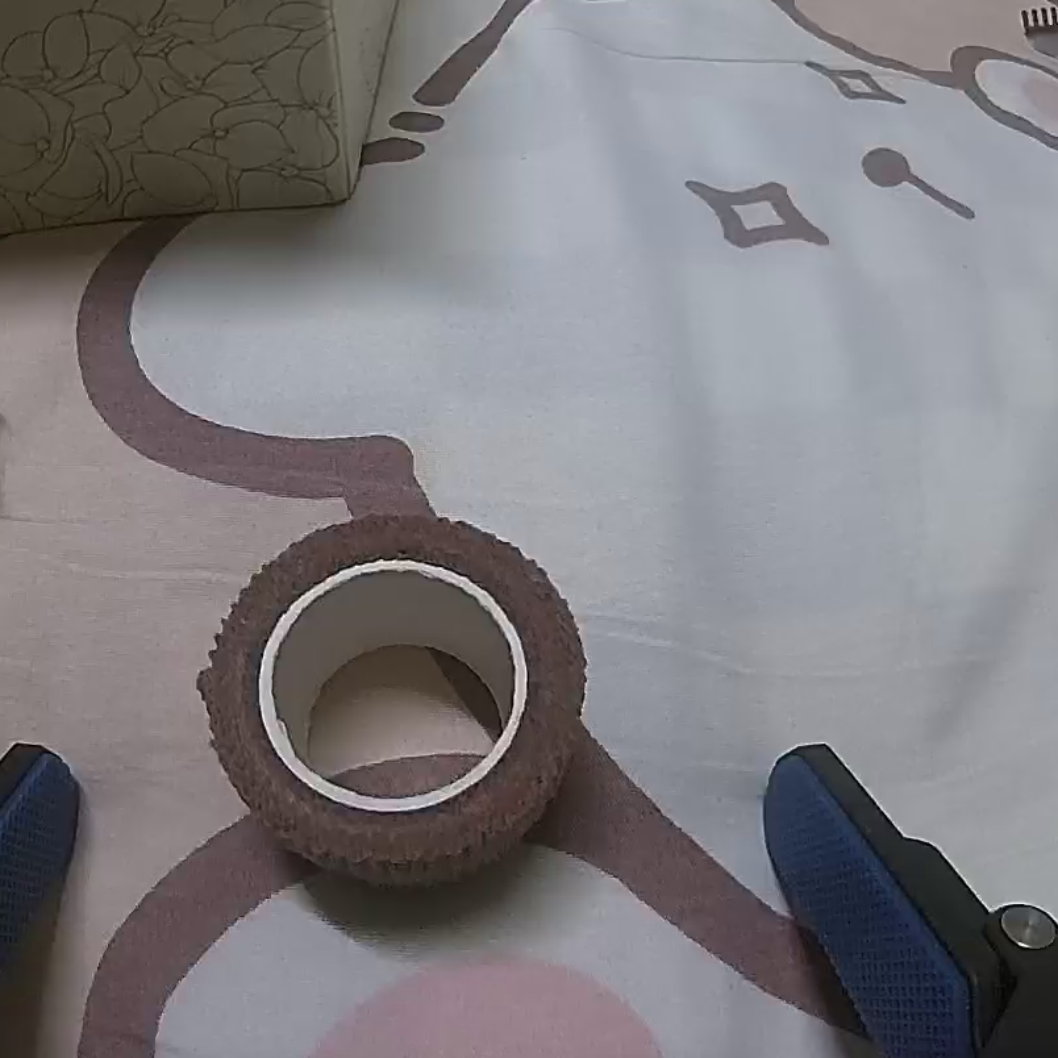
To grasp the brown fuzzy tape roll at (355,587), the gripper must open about 4 cm.
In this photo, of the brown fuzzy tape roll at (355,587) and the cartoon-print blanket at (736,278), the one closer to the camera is the brown fuzzy tape roll.
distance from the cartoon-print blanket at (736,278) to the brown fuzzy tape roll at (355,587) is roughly 10 cm
